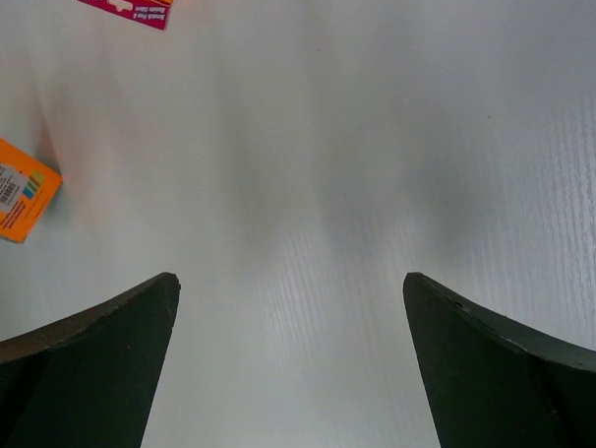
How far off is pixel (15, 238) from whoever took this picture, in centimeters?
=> 32.7
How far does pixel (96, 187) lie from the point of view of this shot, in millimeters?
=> 332
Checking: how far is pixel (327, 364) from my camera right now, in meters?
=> 0.256
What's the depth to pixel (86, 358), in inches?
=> 3.4
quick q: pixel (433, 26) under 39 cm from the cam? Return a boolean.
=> true
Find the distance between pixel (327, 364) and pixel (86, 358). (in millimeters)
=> 193
